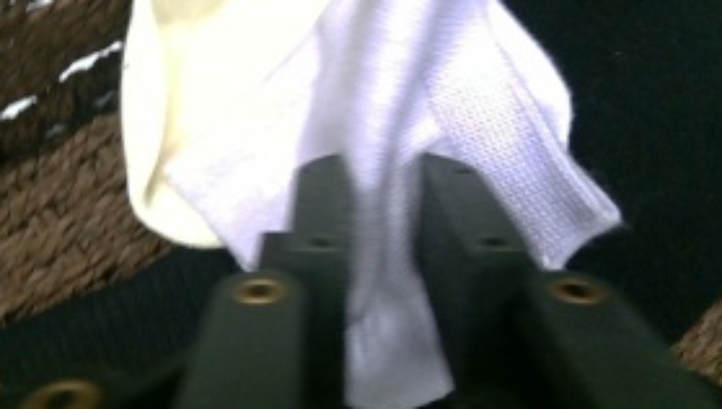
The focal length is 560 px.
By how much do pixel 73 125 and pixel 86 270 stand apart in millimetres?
39

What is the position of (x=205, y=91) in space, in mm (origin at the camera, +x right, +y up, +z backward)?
(-36, 26, -125)

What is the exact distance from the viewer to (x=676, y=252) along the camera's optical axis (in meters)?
0.124

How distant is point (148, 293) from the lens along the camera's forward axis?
11.4cm

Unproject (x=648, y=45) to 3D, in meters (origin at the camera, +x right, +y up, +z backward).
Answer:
(0.058, 0.032, -0.115)

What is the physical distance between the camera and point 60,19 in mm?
116

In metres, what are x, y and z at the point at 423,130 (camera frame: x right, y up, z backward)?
(0.011, 0.014, -0.103)

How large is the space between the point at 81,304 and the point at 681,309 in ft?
0.408

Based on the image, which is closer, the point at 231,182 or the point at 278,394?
the point at 278,394

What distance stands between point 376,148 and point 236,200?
0.028m

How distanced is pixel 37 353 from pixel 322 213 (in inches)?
2.87

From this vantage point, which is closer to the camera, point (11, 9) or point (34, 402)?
point (34, 402)

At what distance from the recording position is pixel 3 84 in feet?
0.404

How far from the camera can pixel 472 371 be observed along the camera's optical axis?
78 mm

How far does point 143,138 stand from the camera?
0.122 m

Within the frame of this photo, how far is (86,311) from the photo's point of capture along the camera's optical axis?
113 mm

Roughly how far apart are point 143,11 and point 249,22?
0.080 feet

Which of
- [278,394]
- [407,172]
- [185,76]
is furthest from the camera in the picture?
[185,76]

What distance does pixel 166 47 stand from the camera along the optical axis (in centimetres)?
12.2

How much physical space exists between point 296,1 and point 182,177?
0.177 ft

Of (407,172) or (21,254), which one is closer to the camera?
(407,172)

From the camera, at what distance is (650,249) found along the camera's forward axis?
11.2cm

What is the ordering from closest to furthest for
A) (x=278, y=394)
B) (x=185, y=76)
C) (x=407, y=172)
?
(x=278, y=394)
(x=407, y=172)
(x=185, y=76)
